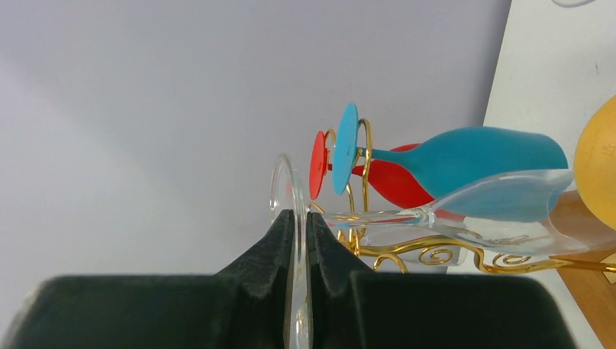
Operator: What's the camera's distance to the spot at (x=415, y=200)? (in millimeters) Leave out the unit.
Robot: 348
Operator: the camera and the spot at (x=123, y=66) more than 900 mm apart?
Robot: nope
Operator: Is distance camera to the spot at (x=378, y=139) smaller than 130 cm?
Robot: yep
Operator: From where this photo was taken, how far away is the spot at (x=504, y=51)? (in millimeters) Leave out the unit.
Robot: 585
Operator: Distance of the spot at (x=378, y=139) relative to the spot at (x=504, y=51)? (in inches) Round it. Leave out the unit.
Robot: 11
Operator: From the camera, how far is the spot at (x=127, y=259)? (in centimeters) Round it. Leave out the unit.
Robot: 59
